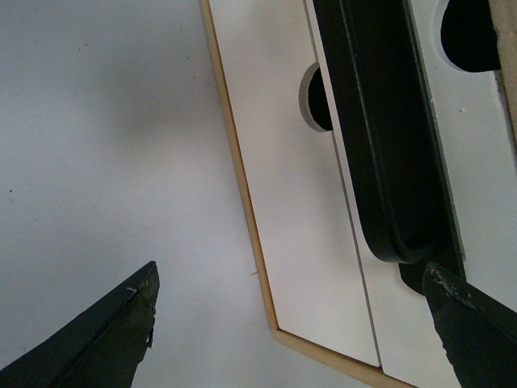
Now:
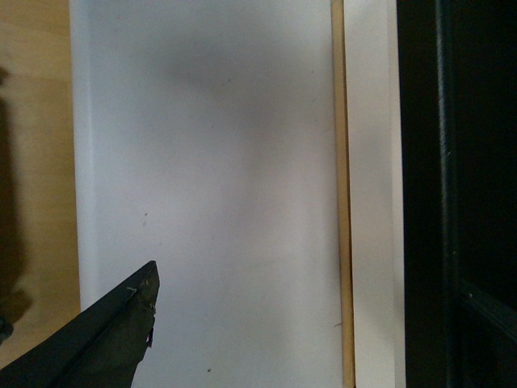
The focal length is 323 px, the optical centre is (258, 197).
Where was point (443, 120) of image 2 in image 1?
moved
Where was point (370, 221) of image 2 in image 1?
[258, 163]
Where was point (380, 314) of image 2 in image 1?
[282, 249]
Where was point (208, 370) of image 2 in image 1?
hidden
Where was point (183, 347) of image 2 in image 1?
hidden
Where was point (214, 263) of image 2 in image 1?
[102, 231]
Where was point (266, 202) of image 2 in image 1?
[151, 162]
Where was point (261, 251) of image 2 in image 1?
[154, 212]
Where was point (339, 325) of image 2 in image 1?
[255, 273]
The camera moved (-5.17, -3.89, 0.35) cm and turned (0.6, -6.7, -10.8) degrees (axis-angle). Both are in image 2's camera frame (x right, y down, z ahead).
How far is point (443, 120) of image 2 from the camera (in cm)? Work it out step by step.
Match in image 1: it moved, so can't triangulate
Depth ≈ 8.5 cm
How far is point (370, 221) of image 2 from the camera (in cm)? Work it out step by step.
Match in image 1: (258, 163)
Lens distortion: small
Without the rotation = (258, 163) rotated by (-0.6, 6.7, 10.8) degrees = (302, 170)
Parallax in x = 302 - 370 = -68 px
Pixels from centre = 302 - 258 = 44 px
Depth = (focal length · move right - pixels from centre · move ahead) / parallax = (323 · (-5.17) - 44 · 0.35) / (-68) = (-1669.91 - 15.4) / (-68) = -1685.31 / (-68) = 24.8 cm
